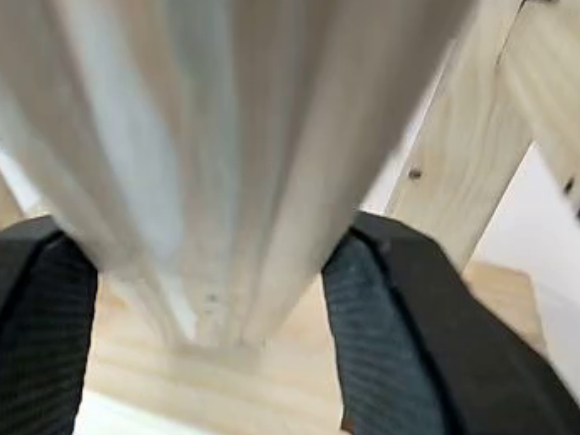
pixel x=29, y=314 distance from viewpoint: 63 mm
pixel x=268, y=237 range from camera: 75 mm
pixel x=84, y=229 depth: 71 mm
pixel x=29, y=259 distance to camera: 66 mm
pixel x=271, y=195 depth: 65 mm
